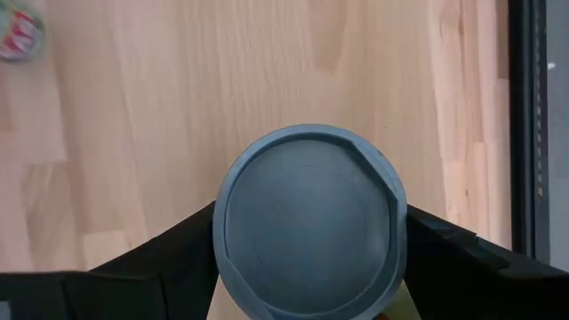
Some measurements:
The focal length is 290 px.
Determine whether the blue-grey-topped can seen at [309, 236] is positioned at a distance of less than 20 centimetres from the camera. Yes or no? Yes.
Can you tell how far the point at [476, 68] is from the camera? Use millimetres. About 359 millimetres.
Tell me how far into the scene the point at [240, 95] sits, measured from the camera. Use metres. About 0.178 metres.
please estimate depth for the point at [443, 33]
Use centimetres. About 34.9 centimetres.
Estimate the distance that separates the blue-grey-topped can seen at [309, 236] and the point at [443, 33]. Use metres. About 0.360 metres.
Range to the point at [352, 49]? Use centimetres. About 18.8 centimetres.
